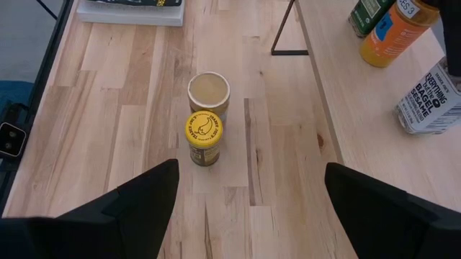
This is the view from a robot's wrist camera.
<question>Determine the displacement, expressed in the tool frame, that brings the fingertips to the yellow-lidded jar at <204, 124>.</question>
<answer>Left by 46 mm / down by 40 mm / forward by 186 mm.</answer>
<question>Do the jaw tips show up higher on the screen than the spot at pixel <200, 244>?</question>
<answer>Yes.</answer>
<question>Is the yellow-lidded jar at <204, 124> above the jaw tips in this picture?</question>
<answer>Yes.</answer>
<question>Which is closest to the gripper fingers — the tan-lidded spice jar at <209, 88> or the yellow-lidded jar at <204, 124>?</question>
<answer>The yellow-lidded jar.</answer>
